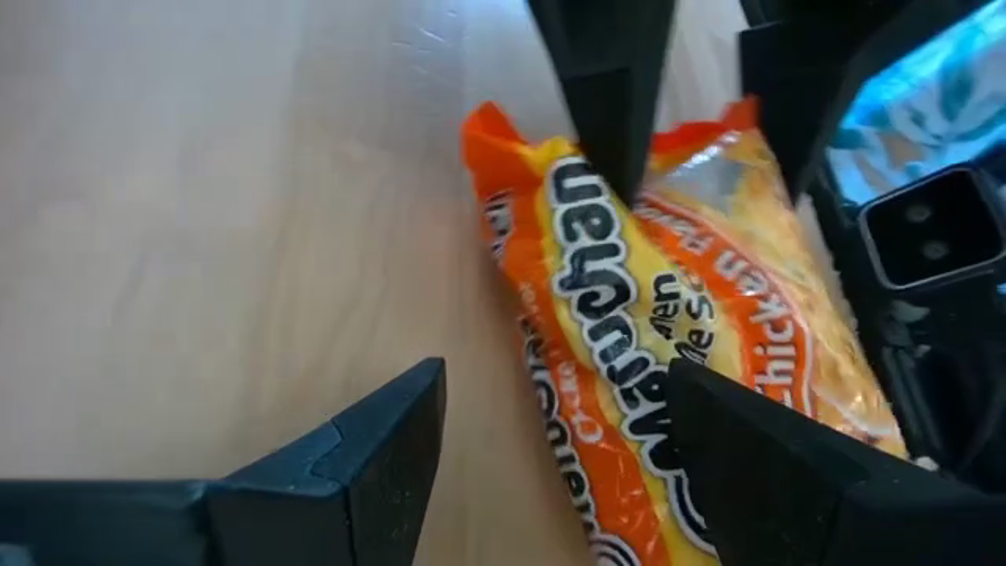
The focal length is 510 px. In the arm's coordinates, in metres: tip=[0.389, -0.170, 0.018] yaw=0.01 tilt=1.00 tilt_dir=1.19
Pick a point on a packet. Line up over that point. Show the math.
Packet: pixel (660, 346)
Spot straight below the gripper: (505, 405)
Gap right in the picture ≈ 0.023 m
Gap up in the picture ≈ 0.009 m
Picture right, in the arm's axes = (cos(yaw), sin(yaw)) = (cos(0.01), sin(0.01)) = (1.000, 0.010)
Picture up, in the arm's axes = (-sin(yaw), cos(yaw)) = (-0.010, 1.000)
Move = gap right × picture right + gap up × picture up = 0.023 × (1.000, 0.010) + 0.009 × (-0.010, 1.000) = (0.023, 0.009) m
Goal = tip + move = (0.389, -0.170) + (0.023, 0.009) = (0.412, -0.161) m
Distance to move = √(0.023² + 0.009²) = 0.025 m
Lined up already (within 0.02 m)? 0.025 ≥ 0.02, so no
